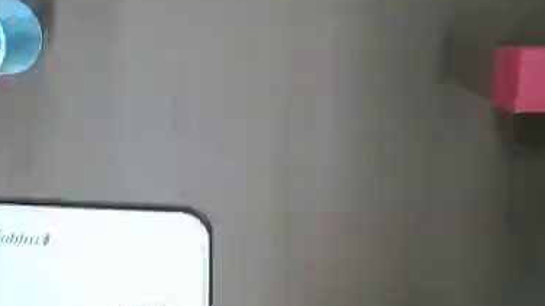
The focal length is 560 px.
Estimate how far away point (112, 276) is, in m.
0.674
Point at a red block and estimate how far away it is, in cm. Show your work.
Location: (538, 79)
Edge pixels: (538, 47), (538, 112)
Size in pixels = 112 − 47 = 65 px
Real size ≈ 6.2 cm
Distance from the camera = focal length × real size / size in pixels = 560 × 6.2 / 65 = 53.4 cm
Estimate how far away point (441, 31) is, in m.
0.583
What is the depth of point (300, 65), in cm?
59.9
